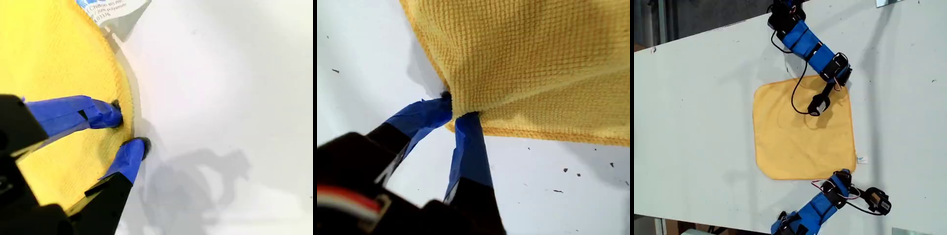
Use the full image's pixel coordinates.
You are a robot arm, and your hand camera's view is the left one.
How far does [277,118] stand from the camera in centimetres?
12.8

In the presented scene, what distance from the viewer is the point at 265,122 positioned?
0.428 ft

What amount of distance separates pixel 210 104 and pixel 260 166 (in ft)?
0.16

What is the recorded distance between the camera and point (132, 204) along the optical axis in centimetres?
17.0

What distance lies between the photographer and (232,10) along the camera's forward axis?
0.13 metres

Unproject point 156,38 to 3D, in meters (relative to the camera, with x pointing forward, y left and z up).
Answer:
(0.150, 0.001, 0.053)

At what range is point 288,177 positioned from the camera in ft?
0.42

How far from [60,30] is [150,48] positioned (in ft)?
0.22

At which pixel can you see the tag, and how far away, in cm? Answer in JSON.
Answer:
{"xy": [110, 10], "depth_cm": 14.3}

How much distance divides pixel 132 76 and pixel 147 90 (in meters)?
0.02

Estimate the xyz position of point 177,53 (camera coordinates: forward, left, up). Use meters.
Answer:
(0.146, -0.013, 0.042)

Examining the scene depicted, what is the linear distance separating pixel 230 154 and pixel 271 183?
28mm

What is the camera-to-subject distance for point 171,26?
146 mm

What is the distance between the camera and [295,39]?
0.398ft

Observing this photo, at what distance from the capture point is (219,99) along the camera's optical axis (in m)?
0.14
